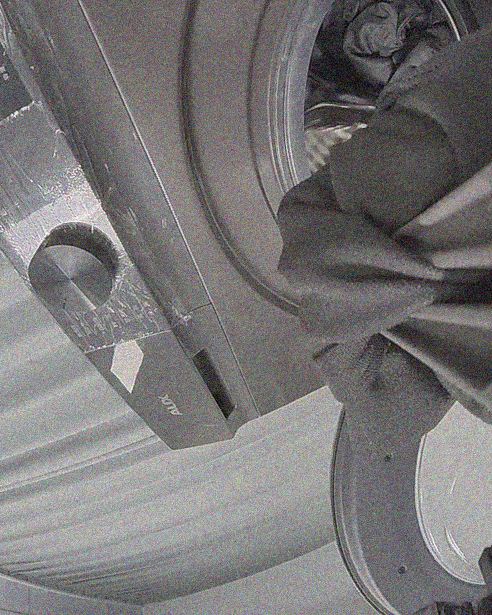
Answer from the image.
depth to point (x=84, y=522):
58 inches
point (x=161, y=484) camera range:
55 inches
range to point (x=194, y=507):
66 inches
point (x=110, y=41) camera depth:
6 inches
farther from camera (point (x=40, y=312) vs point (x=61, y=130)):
Point (x=40, y=312)
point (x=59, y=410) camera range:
38 inches
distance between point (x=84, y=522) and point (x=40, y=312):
53 inches
